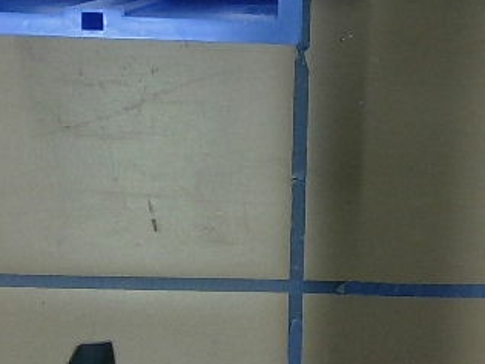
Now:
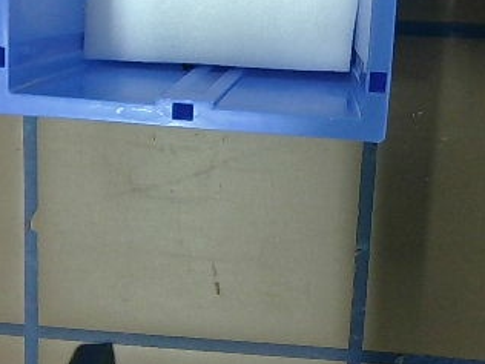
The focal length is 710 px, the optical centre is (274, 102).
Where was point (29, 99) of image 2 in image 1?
out of view
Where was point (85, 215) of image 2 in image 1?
[14, 157]
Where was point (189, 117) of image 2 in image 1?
[99, 26]
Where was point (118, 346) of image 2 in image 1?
[57, 291]
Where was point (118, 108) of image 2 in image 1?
[25, 20]
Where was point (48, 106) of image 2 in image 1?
out of view
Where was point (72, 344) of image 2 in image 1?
[9, 291]
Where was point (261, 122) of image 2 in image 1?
[174, 27]
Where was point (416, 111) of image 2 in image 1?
[346, 34]
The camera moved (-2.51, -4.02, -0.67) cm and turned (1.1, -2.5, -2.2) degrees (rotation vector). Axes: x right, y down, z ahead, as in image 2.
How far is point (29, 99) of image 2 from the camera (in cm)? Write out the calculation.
In image 1: out of view, so can't triangulate
Depth ≈ 35.6 cm
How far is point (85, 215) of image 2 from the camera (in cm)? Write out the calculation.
In image 1: (14, 157)
Lens distortion: small
Without the rotation = (14, 157) rotated by (-1.1, 2.5, 2.2) degrees = (46, 161)
Shift in y = 161 − 215 = -54 px
Pixels from centre = 161 − 102 = 59 px
Depth = (focal length × move down − pixels from centre × move ahead) / shift = (710 × (-4.02) − 59 × (-0.67)) / (-54) = (-2854.2 − (-39.53)) / (-54) = -2814.67 / (-54) = 52.1 cm
